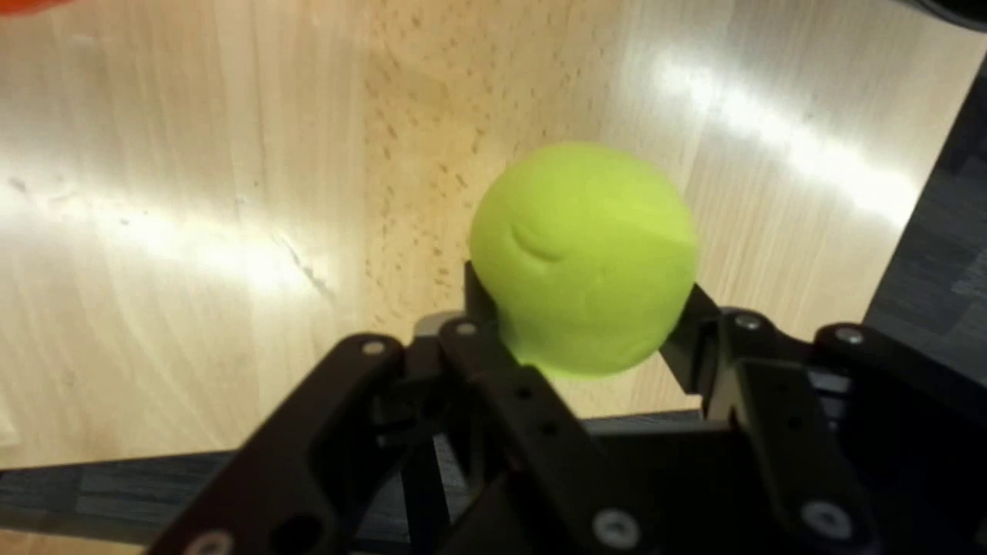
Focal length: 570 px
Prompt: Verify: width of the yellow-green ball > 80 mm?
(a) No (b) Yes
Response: a

